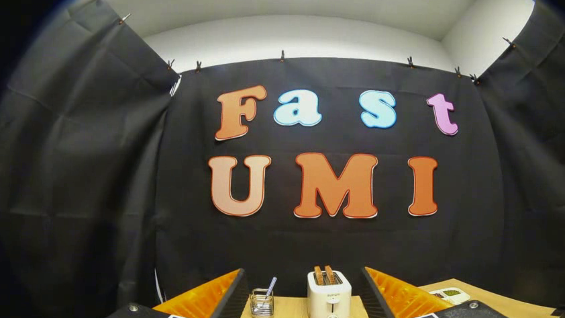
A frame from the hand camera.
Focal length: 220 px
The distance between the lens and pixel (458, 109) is 955 millimeters.
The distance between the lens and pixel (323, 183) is 854 millimeters.
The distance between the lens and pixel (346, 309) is 455 millimeters.
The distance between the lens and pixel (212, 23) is 1939 millimeters.
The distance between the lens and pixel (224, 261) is 816 millimeters.
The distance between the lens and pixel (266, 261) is 792 millimeters.
